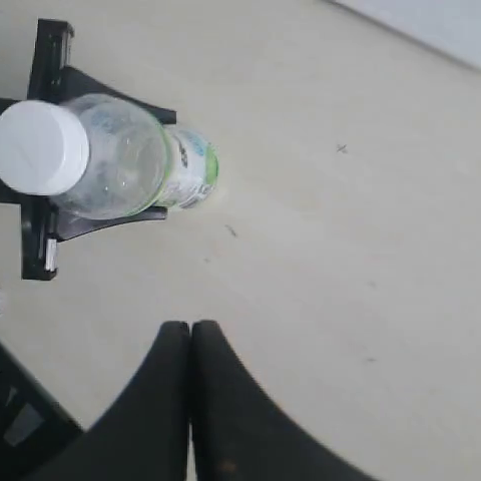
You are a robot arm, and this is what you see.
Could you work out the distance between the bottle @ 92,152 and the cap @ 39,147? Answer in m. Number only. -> 0.028
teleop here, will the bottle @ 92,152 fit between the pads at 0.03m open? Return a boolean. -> False
